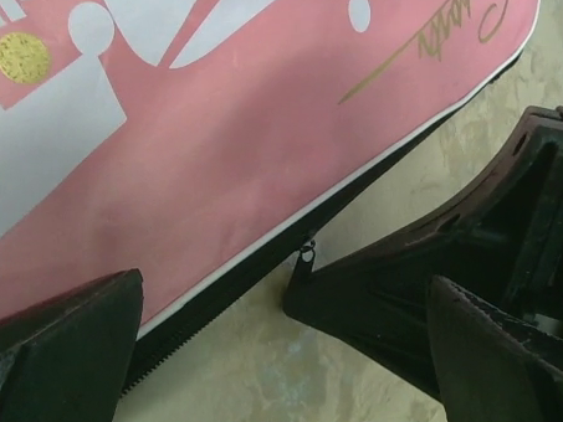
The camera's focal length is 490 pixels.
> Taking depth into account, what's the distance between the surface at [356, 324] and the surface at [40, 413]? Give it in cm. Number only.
11.9
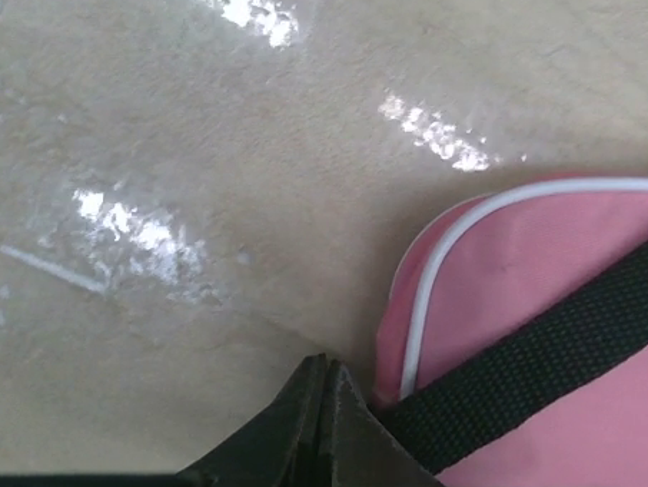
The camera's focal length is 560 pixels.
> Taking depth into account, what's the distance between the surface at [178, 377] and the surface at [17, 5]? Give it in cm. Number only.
9.6
